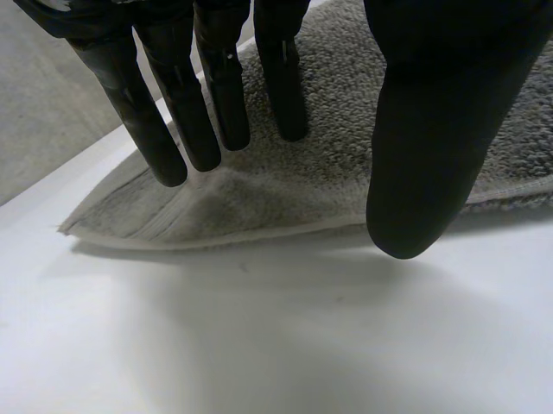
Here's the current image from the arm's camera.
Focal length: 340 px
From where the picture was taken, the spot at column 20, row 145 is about 506 millimetres away.
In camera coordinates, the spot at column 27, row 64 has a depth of 502 millimetres.
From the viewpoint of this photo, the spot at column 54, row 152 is 539 millimetres away.
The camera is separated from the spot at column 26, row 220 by 435 millimetres.
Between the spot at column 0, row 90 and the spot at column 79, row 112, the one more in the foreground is the spot at column 0, row 90.
